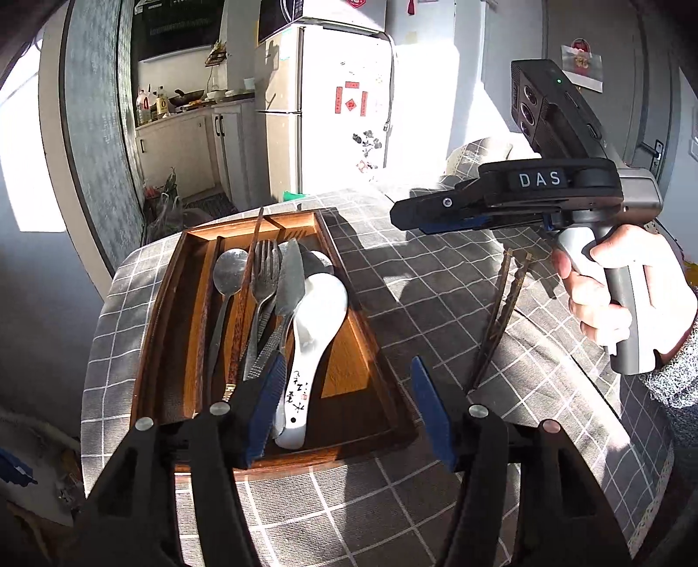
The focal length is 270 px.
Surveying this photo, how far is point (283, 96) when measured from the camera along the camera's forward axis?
2.144 ft

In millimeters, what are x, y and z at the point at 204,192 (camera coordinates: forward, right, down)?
(1759, -1093, -743)

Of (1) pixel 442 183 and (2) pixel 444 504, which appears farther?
(1) pixel 442 183

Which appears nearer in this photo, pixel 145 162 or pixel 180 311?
pixel 180 311

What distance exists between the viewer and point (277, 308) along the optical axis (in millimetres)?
209

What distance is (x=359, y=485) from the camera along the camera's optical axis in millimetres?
127

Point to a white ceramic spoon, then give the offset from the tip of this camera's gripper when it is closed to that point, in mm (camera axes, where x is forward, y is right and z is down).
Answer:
(312, 323), offset (63, -25, -10)

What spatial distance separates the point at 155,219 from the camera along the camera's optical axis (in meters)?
1.305

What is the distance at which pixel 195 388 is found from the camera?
0.504ft

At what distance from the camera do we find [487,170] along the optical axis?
0.096m

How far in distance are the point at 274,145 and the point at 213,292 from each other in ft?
2.626

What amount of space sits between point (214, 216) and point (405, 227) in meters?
1.717

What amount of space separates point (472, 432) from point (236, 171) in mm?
1458

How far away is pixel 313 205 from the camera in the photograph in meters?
0.394

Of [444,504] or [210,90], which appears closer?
[444,504]

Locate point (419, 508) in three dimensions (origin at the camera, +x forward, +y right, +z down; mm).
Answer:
(114, 42, 129)

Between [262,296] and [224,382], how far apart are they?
3.28 inches

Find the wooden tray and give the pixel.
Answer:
(352, 370)

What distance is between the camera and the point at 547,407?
15.6 cm
